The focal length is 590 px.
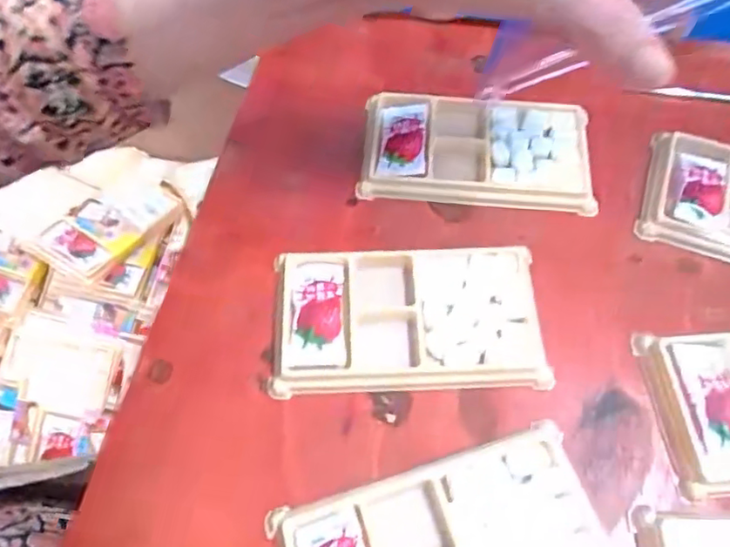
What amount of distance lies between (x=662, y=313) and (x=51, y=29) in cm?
32.3

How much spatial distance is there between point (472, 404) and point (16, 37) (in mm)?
262

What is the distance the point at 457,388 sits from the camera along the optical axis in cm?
29.0

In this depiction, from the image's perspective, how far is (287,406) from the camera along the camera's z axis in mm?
287

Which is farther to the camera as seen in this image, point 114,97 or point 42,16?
point 114,97

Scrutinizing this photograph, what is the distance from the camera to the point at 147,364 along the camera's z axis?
0.981ft

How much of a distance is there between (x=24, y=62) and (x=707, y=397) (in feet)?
1.134

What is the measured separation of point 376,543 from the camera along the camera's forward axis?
9.76 inches

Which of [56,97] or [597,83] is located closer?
[56,97]

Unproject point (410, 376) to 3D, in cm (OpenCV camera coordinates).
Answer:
(2.2, 5.0, 28.5)

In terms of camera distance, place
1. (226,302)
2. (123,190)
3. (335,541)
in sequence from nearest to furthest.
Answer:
(335,541) → (226,302) → (123,190)

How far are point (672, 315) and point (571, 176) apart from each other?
0.095 m

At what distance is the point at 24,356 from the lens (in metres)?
0.533

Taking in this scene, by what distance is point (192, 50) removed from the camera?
0.946ft

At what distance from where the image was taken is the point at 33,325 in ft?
1.787

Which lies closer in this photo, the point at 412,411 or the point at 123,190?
the point at 412,411

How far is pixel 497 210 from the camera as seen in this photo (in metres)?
0.346

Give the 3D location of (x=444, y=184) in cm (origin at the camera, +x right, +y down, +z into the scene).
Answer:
(4.6, -5.2, 34.2)

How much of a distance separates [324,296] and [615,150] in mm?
221

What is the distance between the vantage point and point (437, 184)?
13.48 inches

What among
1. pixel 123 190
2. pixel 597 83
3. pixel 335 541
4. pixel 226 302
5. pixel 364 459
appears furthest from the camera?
pixel 123 190

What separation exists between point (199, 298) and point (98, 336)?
0.272 m

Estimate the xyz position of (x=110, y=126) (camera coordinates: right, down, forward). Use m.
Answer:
(-0.131, -0.076, 0.305)
